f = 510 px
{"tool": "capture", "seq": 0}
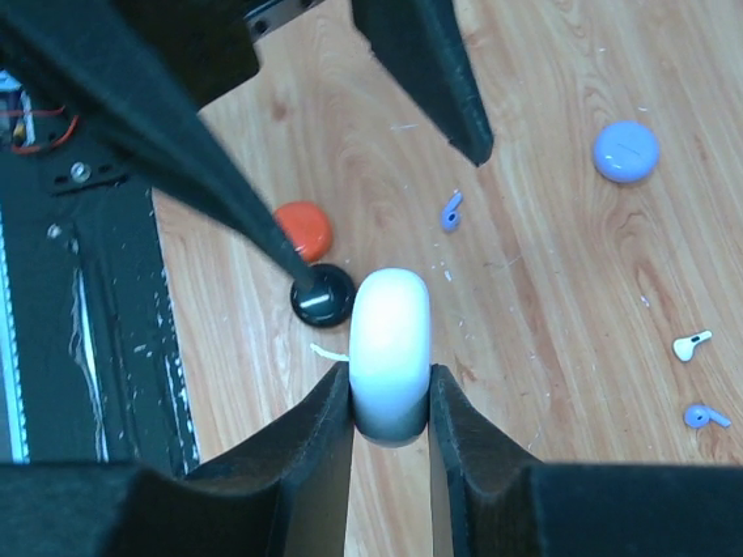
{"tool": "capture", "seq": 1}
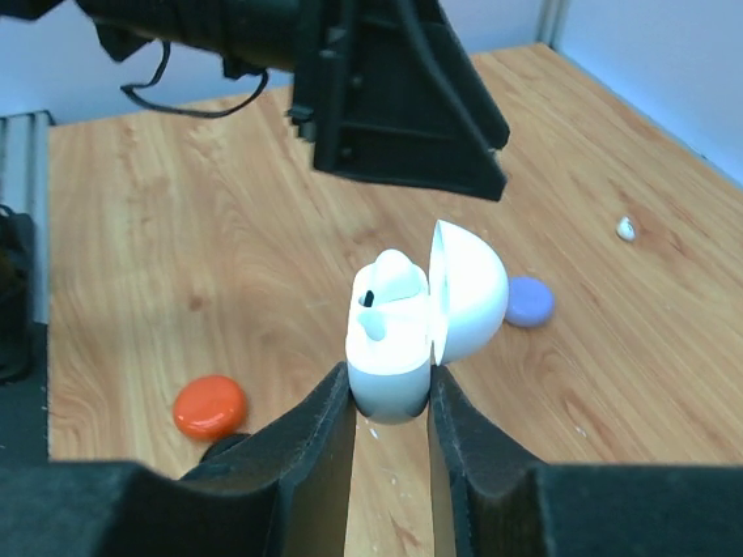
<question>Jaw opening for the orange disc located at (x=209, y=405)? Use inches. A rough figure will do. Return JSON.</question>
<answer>{"result_in": 2}</answer>
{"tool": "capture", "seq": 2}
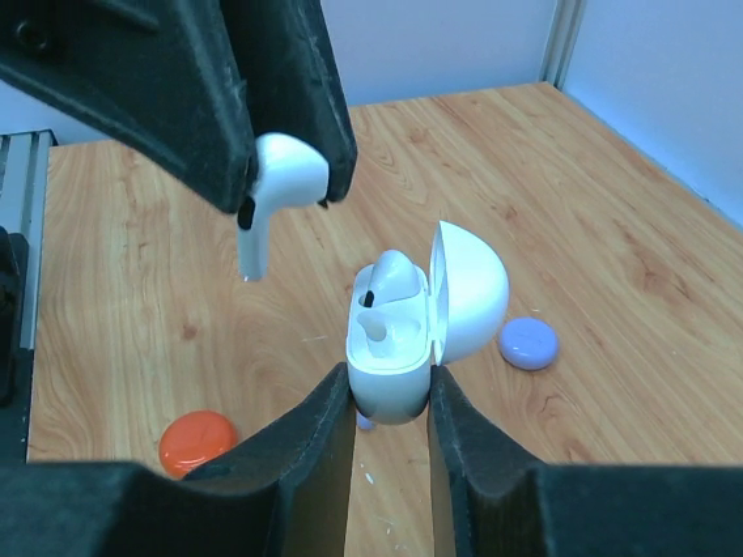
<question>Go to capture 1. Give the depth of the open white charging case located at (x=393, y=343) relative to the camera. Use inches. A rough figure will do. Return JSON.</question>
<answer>{"result_in": 5}</answer>
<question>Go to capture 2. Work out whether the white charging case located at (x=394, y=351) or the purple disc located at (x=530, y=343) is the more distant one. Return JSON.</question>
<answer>{"result": "purple disc"}</answer>
